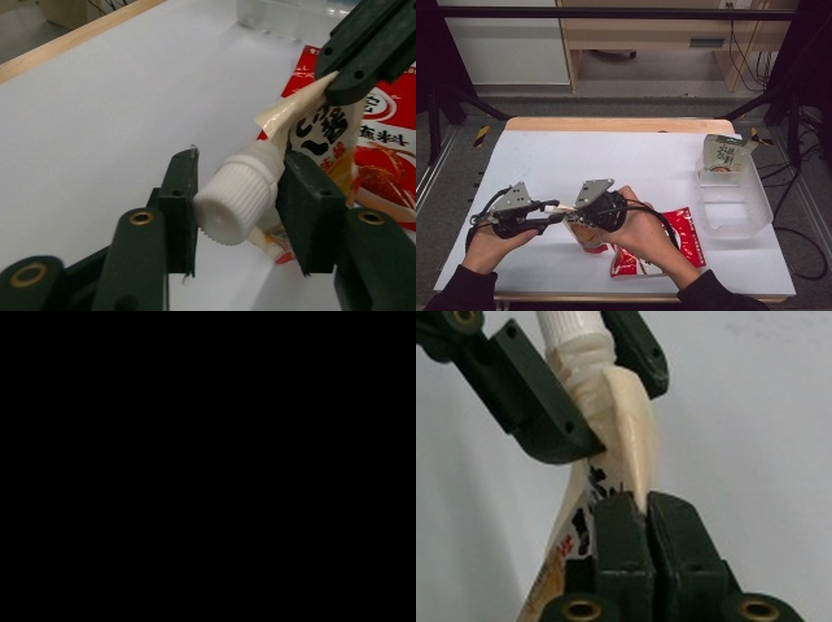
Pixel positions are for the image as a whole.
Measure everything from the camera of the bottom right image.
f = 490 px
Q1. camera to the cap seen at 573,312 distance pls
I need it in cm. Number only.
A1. 11.0

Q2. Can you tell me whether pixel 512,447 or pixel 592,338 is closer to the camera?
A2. pixel 592,338

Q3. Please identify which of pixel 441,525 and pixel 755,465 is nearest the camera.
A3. pixel 441,525

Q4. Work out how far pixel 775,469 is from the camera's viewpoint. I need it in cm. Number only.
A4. 31.6

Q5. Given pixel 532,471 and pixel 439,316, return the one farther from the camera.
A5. pixel 532,471

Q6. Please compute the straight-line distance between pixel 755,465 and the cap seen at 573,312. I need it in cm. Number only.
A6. 22.8

